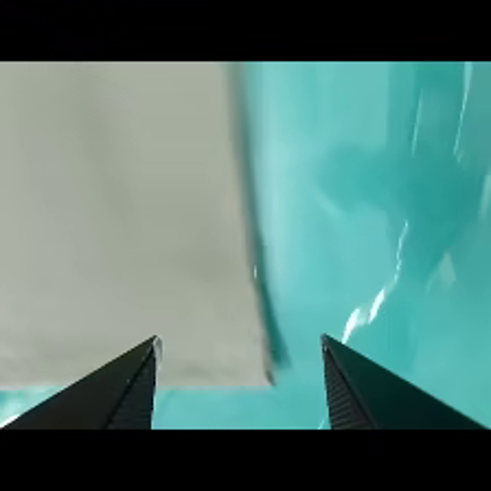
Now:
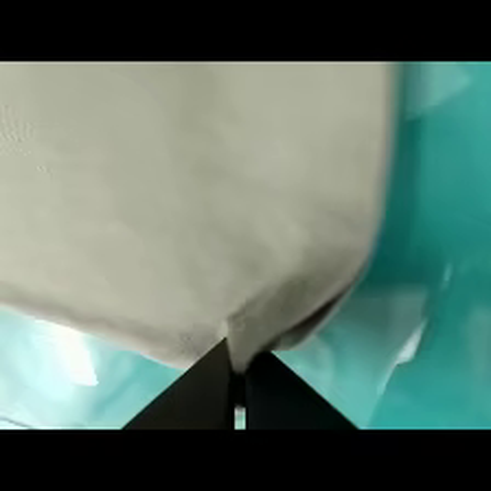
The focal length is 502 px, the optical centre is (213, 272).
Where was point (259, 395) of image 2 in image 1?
on the gripper
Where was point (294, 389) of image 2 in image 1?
on the gripper
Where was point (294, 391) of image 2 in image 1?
on the gripper
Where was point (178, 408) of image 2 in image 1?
on the gripper
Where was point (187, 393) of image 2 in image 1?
on the gripper
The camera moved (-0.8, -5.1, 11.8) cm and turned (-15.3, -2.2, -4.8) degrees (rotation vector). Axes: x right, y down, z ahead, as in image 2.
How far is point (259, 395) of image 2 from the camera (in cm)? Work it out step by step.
In image 1: it moves with the camera, so can't triangulate
Estimated depth ~ 12.1 cm
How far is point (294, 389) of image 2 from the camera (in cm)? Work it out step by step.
In image 1: it moves with the camera, so can't triangulate
Estimated depth ~ 12.3 cm
